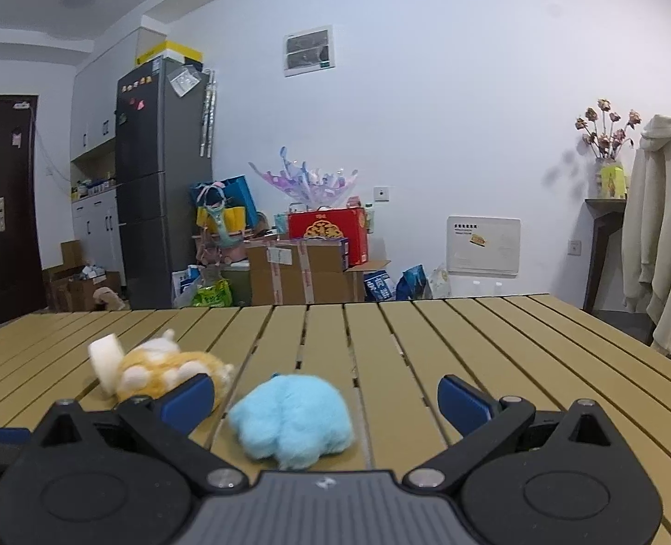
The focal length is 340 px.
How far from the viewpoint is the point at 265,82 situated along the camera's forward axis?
2144 millimetres

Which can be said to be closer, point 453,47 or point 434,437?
point 434,437

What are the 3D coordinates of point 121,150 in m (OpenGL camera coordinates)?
(-1.515, 0.903, -2.009)

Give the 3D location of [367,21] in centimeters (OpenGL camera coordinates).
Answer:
(21.7, 166.8, -182.8)

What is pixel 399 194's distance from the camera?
79.08 inches

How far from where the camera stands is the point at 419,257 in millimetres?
2028

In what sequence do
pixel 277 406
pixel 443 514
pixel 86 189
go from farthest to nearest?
pixel 86 189, pixel 277 406, pixel 443 514

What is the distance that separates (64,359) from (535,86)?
2.35 m

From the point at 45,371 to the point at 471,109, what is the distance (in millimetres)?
2166

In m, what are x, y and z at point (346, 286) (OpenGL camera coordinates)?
(0.049, -0.064, -1.571)

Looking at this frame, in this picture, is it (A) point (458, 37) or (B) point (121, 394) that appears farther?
(A) point (458, 37)

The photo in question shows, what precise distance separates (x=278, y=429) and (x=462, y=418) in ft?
0.48

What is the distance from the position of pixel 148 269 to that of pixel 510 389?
233.7 cm

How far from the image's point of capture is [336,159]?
82.61 inches

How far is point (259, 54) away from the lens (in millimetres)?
2110

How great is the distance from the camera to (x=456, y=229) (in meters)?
1.92

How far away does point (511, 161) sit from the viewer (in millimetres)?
1744

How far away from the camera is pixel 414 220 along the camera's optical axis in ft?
6.58

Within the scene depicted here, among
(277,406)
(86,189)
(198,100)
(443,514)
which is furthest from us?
(86,189)

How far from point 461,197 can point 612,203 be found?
35.16 inches

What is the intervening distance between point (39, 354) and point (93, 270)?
2.78 m

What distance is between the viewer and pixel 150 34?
2.19m

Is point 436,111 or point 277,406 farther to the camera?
point 436,111
